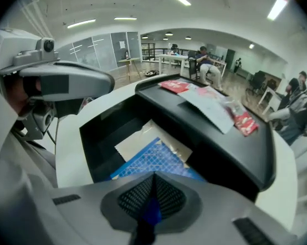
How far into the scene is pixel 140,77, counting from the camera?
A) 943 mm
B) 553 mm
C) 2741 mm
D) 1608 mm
C

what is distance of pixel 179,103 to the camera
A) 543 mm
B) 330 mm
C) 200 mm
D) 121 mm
D

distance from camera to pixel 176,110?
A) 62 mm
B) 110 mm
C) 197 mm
B

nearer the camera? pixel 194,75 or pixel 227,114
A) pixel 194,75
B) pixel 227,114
B

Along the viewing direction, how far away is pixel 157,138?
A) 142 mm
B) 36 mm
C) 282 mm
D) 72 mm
A

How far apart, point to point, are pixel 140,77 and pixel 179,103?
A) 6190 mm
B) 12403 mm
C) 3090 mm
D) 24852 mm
C

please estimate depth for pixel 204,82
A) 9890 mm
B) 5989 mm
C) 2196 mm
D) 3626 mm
C

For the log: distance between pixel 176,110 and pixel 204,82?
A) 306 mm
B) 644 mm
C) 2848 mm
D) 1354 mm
C

